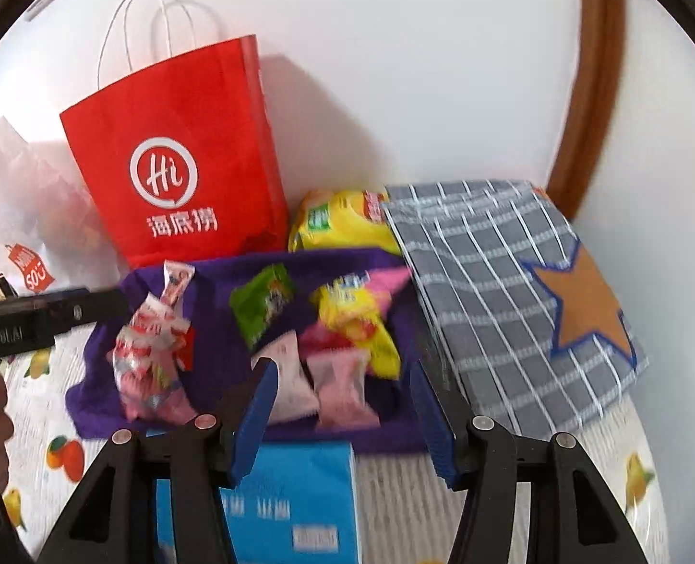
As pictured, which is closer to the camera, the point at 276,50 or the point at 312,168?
the point at 276,50

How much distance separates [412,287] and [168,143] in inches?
10.85

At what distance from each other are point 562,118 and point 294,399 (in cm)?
54.8

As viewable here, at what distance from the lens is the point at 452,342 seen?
0.22m

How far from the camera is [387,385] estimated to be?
227mm

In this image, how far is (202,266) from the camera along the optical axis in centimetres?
32.2

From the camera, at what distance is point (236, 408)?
0.08m

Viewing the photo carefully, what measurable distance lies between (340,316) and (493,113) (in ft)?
1.19

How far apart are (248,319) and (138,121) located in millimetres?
227

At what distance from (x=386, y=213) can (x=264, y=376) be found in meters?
0.26

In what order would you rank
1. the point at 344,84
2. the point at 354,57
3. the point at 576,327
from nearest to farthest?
the point at 576,327 → the point at 354,57 → the point at 344,84

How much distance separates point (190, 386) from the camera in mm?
243

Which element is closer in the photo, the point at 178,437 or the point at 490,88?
the point at 178,437

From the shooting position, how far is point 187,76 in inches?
6.97

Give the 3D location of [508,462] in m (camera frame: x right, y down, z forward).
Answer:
(0.040, 0.045, 0.056)

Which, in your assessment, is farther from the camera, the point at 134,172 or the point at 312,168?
the point at 312,168

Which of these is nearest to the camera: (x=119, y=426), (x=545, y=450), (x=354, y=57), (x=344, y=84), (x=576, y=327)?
(x=545, y=450)

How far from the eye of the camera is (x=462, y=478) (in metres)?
0.06

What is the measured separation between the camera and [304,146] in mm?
358

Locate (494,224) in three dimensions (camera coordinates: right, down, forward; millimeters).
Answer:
(188, -75, 341)

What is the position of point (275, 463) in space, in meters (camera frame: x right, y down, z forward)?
(-0.044, 0.110, 0.151)

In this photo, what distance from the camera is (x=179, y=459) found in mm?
55

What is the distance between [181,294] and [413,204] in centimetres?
29.2
